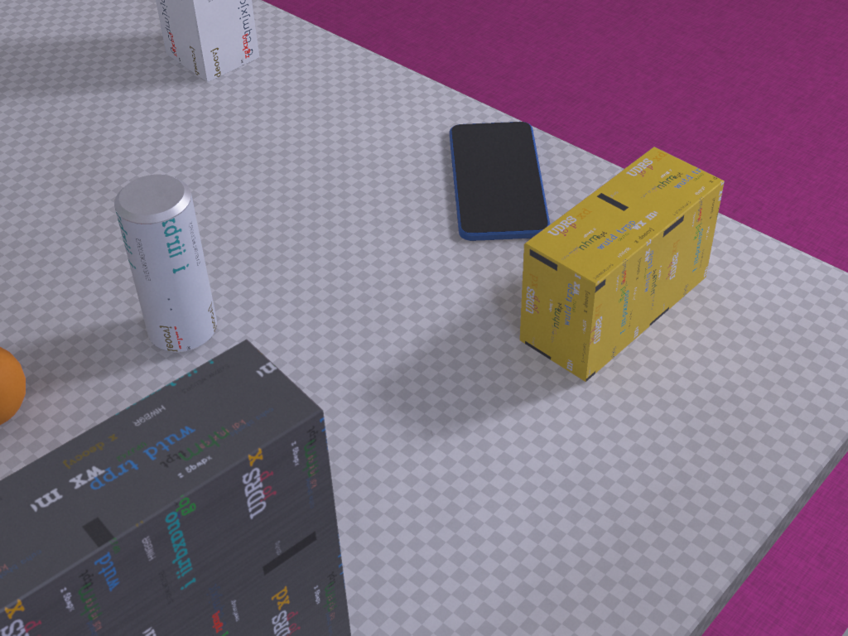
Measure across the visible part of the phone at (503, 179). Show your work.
Real size ≈ 7.6 cm
Edges: (454, 185), (541, 176)
Size in the image = √((541 − 454)² + (185 − 176)²) = 87 px
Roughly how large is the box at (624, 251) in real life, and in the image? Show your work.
Real size ≈ 18.6 cm
Edges: (522, 341), (712, 175)
Size in the image = √((712 − 522)² + (341 − 175)²) = 252 px
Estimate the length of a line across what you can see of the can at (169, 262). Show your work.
Real size ≈ 5.2 cm
Edges: (131, 272), (203, 254)
Size in the image = √((203 − 131)² + (272 − 254)²) = 74 px
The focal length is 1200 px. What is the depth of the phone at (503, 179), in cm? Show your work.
Distance = focal length × real size / size in the image = 1200 × 7.6 / 87 = 104.8 cm
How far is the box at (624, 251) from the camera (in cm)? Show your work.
Distance = focal length × real size / size in the image = 1200 × 18.6 / 252 = 88.6 cm
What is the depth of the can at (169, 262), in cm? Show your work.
Distance = focal length × real size / size in the image = 1200 × 5.2 / 74 = 84.3 cm
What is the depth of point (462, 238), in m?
1.00
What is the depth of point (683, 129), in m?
2.70
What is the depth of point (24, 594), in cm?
43.1
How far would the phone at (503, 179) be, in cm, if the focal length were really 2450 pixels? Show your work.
Distance = focal length × real size / size in the image = 2450 × 7.6 / 87 = 214.0 cm
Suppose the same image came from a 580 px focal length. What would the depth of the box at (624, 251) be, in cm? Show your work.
Distance = focal length × real size / size in the image = 580 × 18.6 / 252 = 42.8 cm
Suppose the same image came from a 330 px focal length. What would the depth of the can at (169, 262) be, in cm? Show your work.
Distance = focal length × real size / size in the image = 330 × 5.2 / 74 = 23.2 cm
